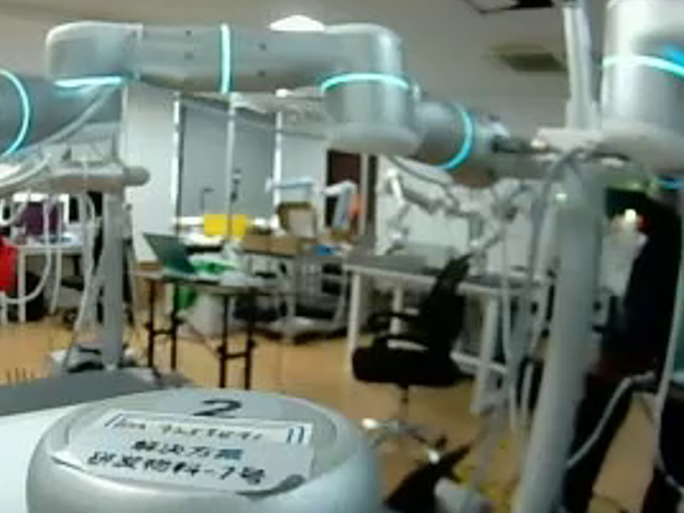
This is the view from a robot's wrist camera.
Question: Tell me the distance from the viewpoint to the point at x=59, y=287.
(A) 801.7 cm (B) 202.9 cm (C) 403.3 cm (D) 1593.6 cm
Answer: (C)

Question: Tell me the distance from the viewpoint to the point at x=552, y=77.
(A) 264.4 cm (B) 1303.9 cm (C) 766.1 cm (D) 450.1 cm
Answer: (D)

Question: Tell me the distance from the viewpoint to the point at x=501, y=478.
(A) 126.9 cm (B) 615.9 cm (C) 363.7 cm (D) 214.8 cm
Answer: (D)

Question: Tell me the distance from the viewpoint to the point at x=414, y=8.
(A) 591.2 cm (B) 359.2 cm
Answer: (B)

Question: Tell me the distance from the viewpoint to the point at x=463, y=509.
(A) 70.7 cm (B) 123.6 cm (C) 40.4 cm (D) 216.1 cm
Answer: (B)

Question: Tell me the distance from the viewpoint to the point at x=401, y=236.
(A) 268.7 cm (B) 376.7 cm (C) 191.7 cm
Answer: (B)

